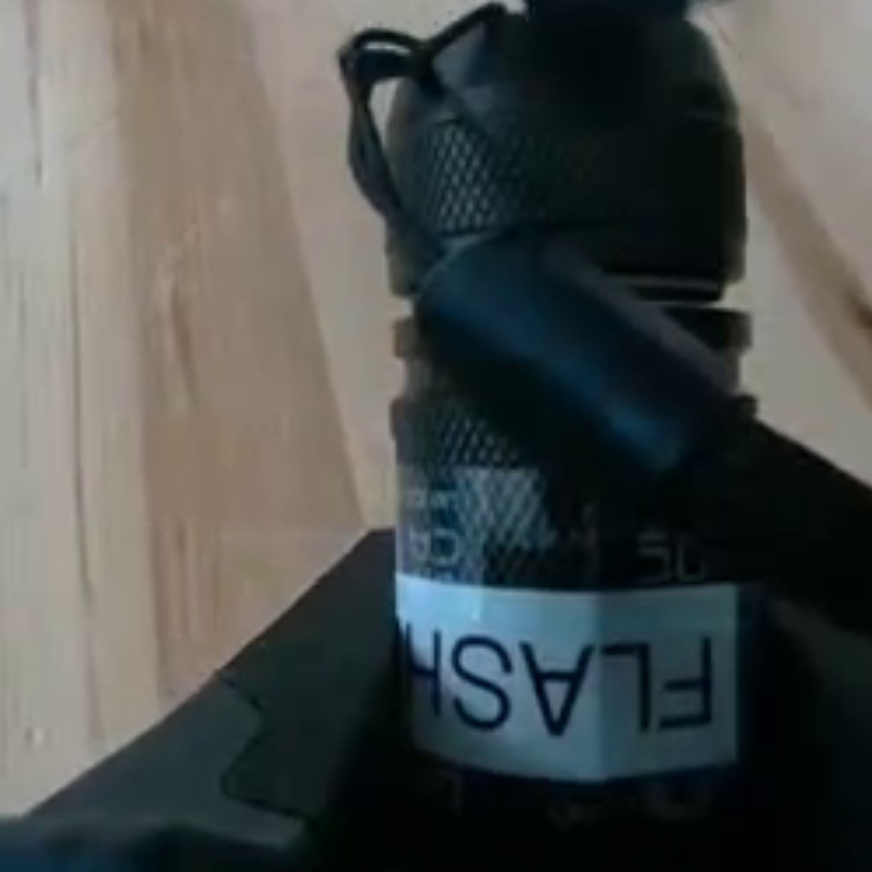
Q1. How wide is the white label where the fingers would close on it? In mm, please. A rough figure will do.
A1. 12

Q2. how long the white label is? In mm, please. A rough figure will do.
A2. 22

